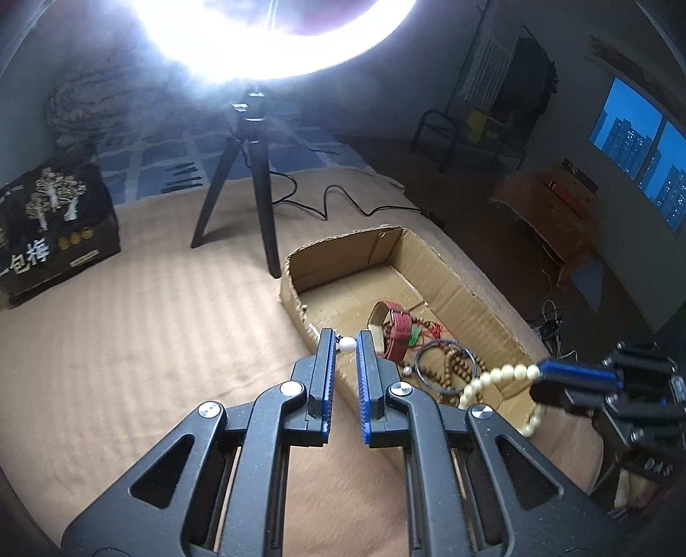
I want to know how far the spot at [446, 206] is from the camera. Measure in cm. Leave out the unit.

136.6

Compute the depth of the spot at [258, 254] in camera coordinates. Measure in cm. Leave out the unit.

32.3

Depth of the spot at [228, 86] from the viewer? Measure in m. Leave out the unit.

0.725

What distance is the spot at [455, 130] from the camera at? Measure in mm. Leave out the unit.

1549

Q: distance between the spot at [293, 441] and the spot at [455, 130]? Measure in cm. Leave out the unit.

197.9

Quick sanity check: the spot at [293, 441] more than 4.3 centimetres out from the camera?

Yes.

